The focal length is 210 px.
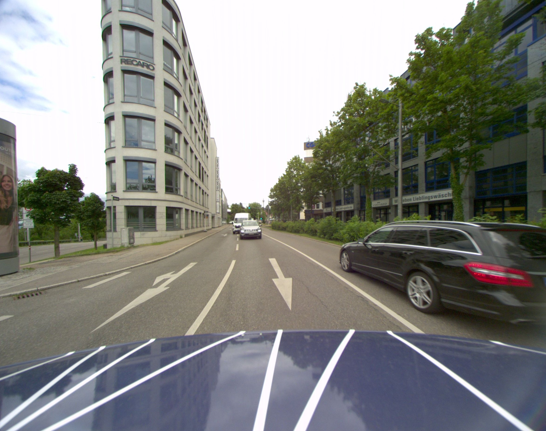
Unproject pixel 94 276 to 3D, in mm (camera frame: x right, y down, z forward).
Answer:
(-5829, 2005, 7098)

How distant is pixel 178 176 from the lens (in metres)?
20.2

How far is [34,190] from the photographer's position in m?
14.0

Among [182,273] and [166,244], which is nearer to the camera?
[182,273]

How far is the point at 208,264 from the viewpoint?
332 inches

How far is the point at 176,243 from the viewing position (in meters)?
16.0

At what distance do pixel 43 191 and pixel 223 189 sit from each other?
208ft

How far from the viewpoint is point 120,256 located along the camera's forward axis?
1055 centimetres

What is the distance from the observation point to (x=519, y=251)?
88.2 inches

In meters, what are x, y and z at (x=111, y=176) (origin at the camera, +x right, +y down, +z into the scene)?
(-12.83, -3.04, 17.60)

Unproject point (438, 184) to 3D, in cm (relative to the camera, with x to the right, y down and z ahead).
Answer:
(1400, -261, 1755)

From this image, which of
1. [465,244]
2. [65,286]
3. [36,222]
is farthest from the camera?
[36,222]

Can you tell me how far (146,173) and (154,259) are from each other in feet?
51.9

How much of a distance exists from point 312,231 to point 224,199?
204ft

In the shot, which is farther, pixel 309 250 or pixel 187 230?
pixel 187 230

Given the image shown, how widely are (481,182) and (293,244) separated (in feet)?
46.5

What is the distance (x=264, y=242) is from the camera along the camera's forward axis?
15.8 meters

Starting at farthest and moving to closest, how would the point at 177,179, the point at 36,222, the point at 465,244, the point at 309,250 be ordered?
the point at 177,179 → the point at 36,222 → the point at 309,250 → the point at 465,244

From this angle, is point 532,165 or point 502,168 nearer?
point 532,165

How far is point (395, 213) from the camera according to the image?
73.5 feet

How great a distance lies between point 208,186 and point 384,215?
1146 inches

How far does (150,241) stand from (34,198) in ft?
22.6

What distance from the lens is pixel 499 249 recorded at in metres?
2.42
